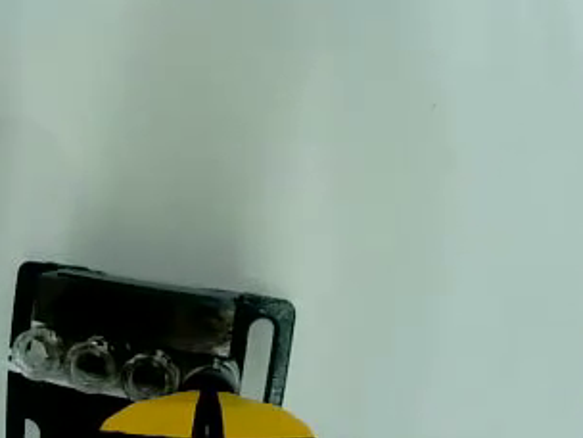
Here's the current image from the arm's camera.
From the viewpoint of this shot, is point (520, 202) under 110 millimetres away? True or false?
false
Give the depth of point (98, 108) relative to the camera. Roughly is fine. Tell me briefly.
That's 189 millimetres.
What's the camera depth reading for point (388, 185)? Roughly is fine. Tell me briefly.
About 209 millimetres from the camera.
How far is point (461, 243) located from point (98, 206)? Roughly is fine. Tell me briefly.
Looks like 191 millimetres.
i need the depth for point (461, 243)
Roughly is fine. Tell me briefly.
211 millimetres from the camera.
What's the depth of point (98, 206) in this frame? Roughly is fine. Tell me briefly.
The camera is 182 millimetres from point (98, 206).
Are the camera and point (265, 187) more than 96 millimetres apart? True or false?
true
Range to point (369, 383)? Roughly is fine. Tell me briefly.
Roughly 192 millimetres.
